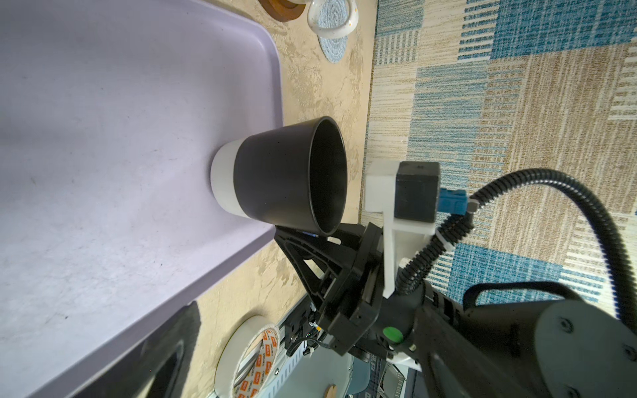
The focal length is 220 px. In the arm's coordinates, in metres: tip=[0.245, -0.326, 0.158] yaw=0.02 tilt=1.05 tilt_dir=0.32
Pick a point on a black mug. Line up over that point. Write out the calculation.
Black mug: pixel (279, 171)
Where the gripper would land: (138, 245)
Gap right in the picture ≈ 0.054 m
Gap up in the picture ≈ 0.051 m
Picture right, in the arm's axes = (cos(yaw), sin(yaw)) = (cos(0.02), sin(0.02)) = (1.000, 0.020)
Picture up, in the arm's axes = (-sin(yaw), cos(yaw)) = (-0.020, 1.000)
Move = gap right × picture right + gap up × picture up = 0.054 × (1.000, 0.020) + 0.051 × (-0.020, 1.000) = (0.053, 0.052) m
Target = tip + move = (0.245, -0.326) + (0.053, 0.052) = (0.298, -0.274) m
Length of the move = √(0.053² + 0.052²) = 0.074 m
Lined up to begin with (within 0.02 m)? 0.074 ≥ 0.02, so no
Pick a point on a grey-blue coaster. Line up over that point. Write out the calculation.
Grey-blue coaster: pixel (332, 15)
Where the gripper would land: (138, 245)
Gap right in the picture ≈ 0.289 m
Gap up in the picture ≈ 0.252 m
Picture right, in the arm's axes = (cos(yaw), sin(yaw)) = (cos(0.02), sin(0.02)) = (1.000, 0.020)
Picture up, in the arm's axes = (-sin(yaw), cos(yaw)) = (-0.020, 1.000)
Move = gap right × picture right + gap up × picture up = 0.289 × (1.000, 0.020) + 0.252 × (-0.020, 1.000) = (0.284, 0.258) m
Target = tip + move = (0.245, -0.326) + (0.284, 0.258) = (0.529, -0.068) m
Length of the move = √(0.284² + 0.258²) = 0.384 m
Lined up to begin with (within 0.02 m)? 0.384 ≥ 0.02, so no
